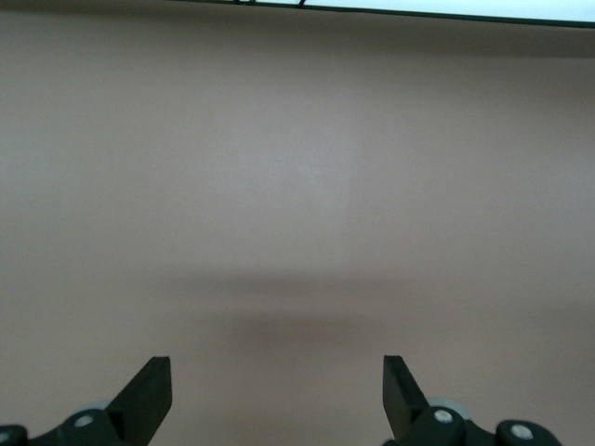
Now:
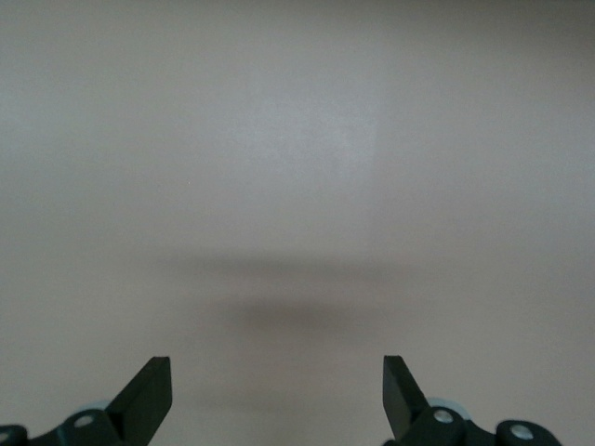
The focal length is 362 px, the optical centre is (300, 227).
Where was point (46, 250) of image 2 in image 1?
[33, 304]
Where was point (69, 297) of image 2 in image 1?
[55, 350]
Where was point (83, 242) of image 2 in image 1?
[69, 295]
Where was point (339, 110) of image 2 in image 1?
[314, 161]
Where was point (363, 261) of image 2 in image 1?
[343, 304]
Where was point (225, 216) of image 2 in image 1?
[208, 264]
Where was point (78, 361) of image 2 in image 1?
[63, 414]
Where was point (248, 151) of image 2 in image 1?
[229, 203]
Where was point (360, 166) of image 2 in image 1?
[336, 214]
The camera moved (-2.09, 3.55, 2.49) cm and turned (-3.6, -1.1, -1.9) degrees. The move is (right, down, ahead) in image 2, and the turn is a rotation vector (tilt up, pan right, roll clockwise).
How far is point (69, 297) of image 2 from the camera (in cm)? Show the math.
In image 1: (55, 350)
Lens distortion: small
With the camera's turn undone = (55, 350) rotated by (3.6, 1.1, 1.9) degrees = (66, 316)
Shift in y = 316 - 297 = 19 px
Pixels from centre = 316 - 227 = 89 px
Depth = (focal length · move down - pixels from centre · move ahead) / shift = (362 · 3.55 - 89 · 2.49) / 19 = (1285.1 - 221.61) / 19 = 1063.49 / 19 = 56.0 cm
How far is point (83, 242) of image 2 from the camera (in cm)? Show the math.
In image 1: (69, 295)
Lens distortion: small
With the camera's turn undone = (69, 295) rotated by (3.6, 1.1, 1.9) degrees = (79, 264)
Shift in y = 264 - 242 = 22 px
Pixels from centre = 264 - 227 = 37 px
Depth = (focal length · move down - pixels from centre · move ahead) / shift = (362 · 3.55 - 37 · 2.49) / 22 = (1285.1 - 92.13) / 22 = 1192.97 / 22 = 54.2 cm
